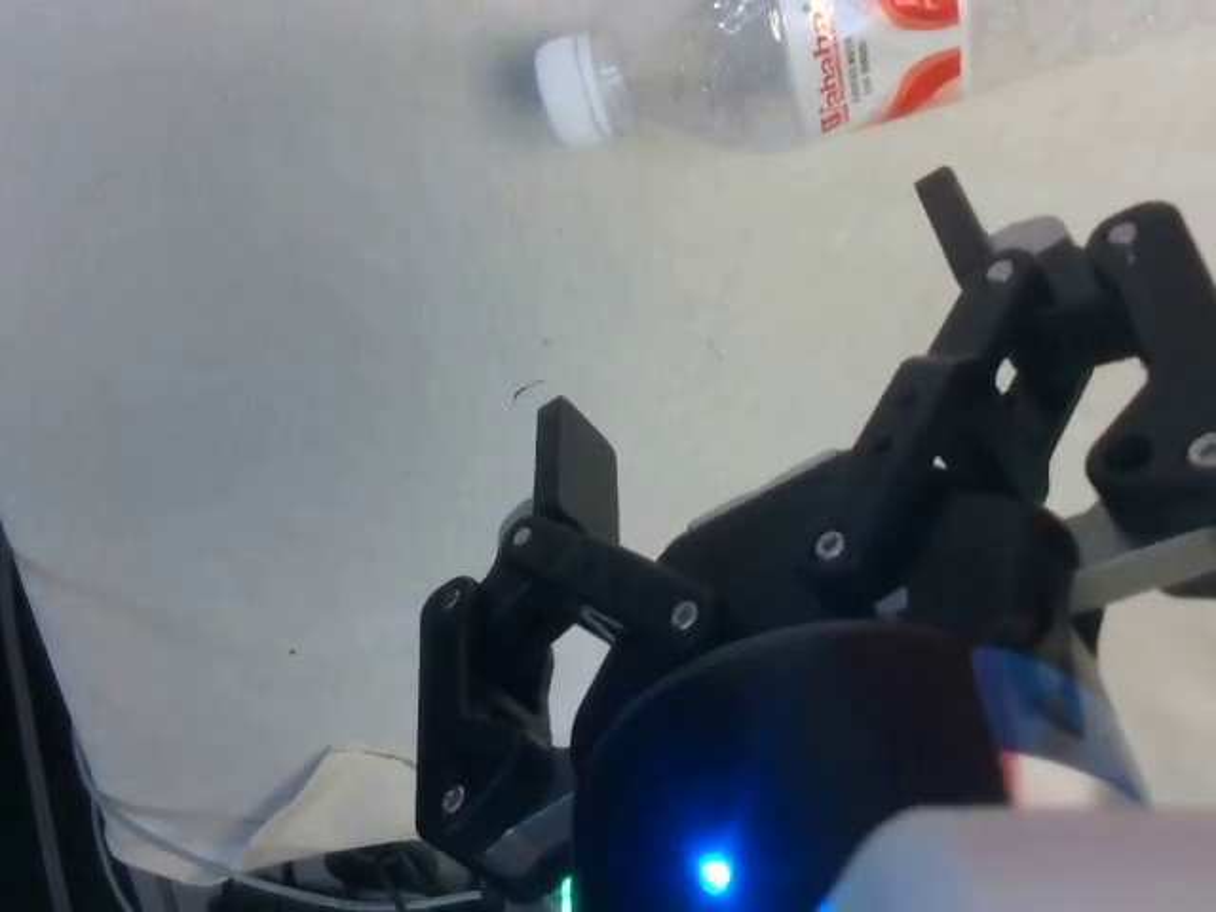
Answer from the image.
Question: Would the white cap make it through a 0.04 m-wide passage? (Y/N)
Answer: Y

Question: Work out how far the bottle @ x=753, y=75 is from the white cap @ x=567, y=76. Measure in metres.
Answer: Around 0.056 m

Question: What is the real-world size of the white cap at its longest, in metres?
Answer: Around 0.031 m

